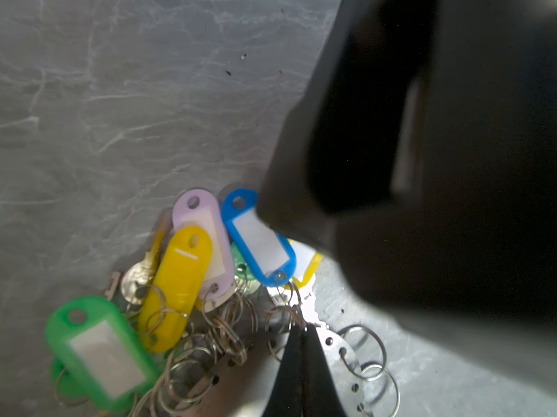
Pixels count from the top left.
(1) More than 4.1 cm wide: is that true of the yellow-tagged key at (183, 268)?
Solution: No.
(2) Distance of the yellow-tagged key at (183, 268) from the lens?
Solution: Roughly 10 cm from the viewpoint.
